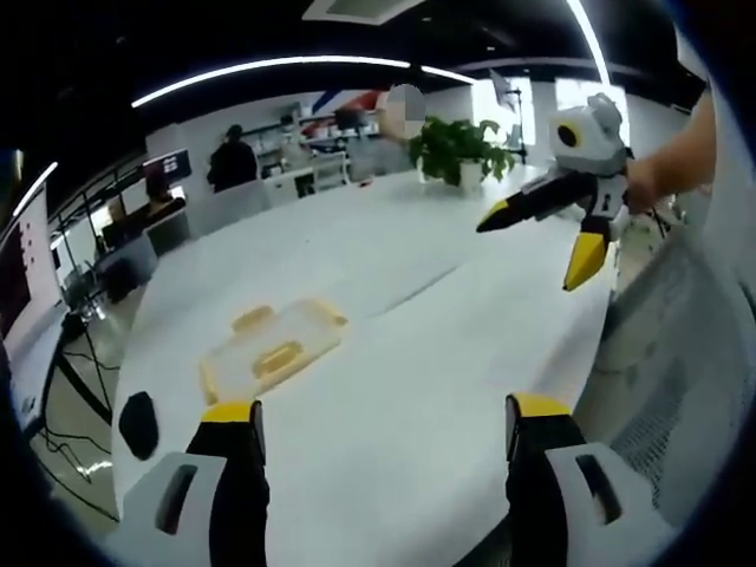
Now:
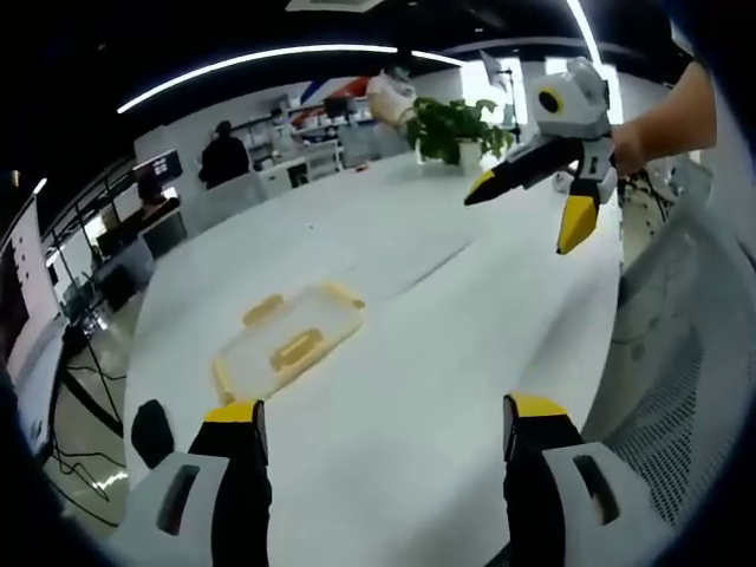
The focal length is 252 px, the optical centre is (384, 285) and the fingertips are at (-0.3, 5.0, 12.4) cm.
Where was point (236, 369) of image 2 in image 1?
[220, 372]
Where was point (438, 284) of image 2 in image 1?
[424, 305]
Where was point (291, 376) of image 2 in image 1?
[272, 383]
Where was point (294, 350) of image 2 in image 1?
[275, 359]
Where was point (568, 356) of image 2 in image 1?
[550, 382]
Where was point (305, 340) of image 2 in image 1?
[286, 351]
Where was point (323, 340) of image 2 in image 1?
[303, 352]
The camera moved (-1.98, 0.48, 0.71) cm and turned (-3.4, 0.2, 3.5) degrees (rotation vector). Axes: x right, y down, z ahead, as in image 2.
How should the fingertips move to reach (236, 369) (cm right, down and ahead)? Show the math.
In image 1: (220, 372)
Lens distortion: too large to triangulate
Depth ≈ 25.3 cm
Right of the camera ≈ -17.8 cm
Down from the camera ≈ 10.2 cm
Offset = (right, down, depth) - fingertips = (-17.8, 10.2, 25.3) - (-0.3, 5.0, 12.4) = (-17.5, 5.2, 12.9) cm
Would the fingertips close on that exact spot? no
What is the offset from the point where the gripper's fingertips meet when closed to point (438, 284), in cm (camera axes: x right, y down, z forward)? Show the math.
In image 1: (424, 305)
Lens distortion: too large to triangulate
Depth ≈ 32.4 cm
Right of the camera ≈ 7.2 cm
Down from the camera ≈ -0.1 cm
Offset = (right, down, depth) - fingertips = (7.2, -0.1, 32.4) - (-0.3, 5.0, 12.4) = (7.5, -5.1, 20.0) cm
Would the fingertips close on that exact spot? no
